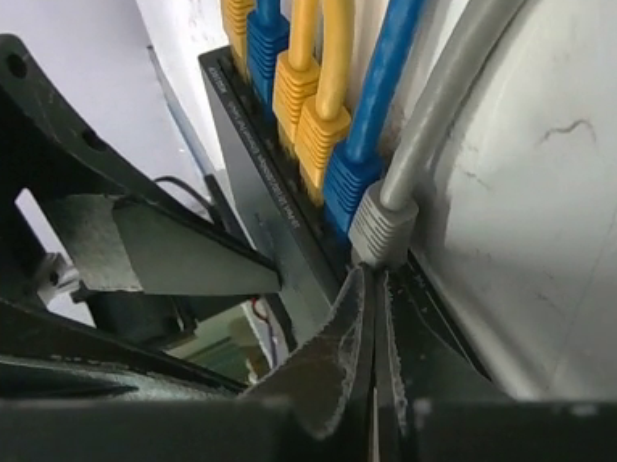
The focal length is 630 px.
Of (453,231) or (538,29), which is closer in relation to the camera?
(538,29)

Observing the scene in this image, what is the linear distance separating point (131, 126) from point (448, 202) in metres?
0.757

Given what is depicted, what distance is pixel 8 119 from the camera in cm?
20.6

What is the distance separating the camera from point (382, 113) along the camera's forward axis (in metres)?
0.119

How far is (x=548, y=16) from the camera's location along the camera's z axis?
75mm

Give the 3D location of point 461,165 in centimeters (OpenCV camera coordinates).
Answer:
(2.9, -1.2, 11.6)

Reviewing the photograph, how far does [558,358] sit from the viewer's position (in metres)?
0.111

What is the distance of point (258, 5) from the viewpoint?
14.9 centimetres

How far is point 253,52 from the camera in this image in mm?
161

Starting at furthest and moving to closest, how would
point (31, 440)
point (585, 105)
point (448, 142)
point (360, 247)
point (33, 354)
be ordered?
point (33, 354)
point (360, 247)
point (448, 142)
point (585, 105)
point (31, 440)

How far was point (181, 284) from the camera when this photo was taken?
244mm

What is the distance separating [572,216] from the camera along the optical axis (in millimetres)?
88

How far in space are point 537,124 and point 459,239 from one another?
1.86 inches

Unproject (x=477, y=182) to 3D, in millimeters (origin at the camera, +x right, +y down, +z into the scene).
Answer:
(31, -9, 112)

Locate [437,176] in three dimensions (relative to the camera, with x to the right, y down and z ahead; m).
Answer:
(0.027, -0.011, 0.128)

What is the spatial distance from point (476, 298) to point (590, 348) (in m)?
0.038

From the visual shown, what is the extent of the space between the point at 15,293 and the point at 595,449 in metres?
0.219

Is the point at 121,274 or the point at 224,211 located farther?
the point at 224,211

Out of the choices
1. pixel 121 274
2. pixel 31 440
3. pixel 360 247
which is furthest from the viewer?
pixel 121 274

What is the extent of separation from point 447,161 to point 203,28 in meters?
0.238

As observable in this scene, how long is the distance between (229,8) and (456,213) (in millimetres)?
81

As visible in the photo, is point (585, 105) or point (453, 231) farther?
point (453, 231)

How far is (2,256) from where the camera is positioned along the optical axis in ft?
0.710
